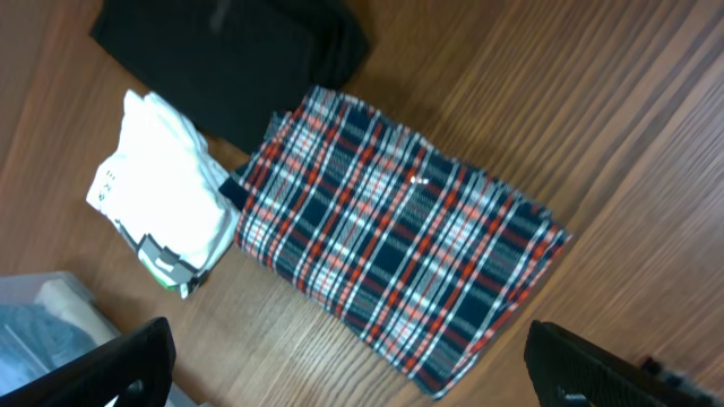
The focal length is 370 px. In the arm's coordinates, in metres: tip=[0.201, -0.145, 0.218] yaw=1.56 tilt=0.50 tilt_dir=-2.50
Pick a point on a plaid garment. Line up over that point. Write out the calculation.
Plaid garment: pixel (401, 236)
Where the gripper would land: (440, 239)
Offset right in the image: about -0.029 m
Offset up in the image: about 0.002 m
Image right, in the arm's axes = (cos(yaw), sin(yaw)) = (cos(1.56), sin(1.56)) = (0.011, 1.000)
Image up, in the arm's axes = (-sin(yaw), cos(yaw)) = (-1.000, 0.011)
Move = offset right * image right + offset up * image up = -0.029 * (0.011, 1.000) + 0.002 * (-1.000, 0.011) = (-0.002, -0.029) m
Goal = tip + move = (0.201, -0.145) + (-0.002, -0.029) = (0.199, -0.174) m
Length of the move = sqrt((-0.002)^2 + (-0.029)^2) = 0.029 m
Lined up before moving (within 0.02 m)? 0.029 >= 0.02, so no
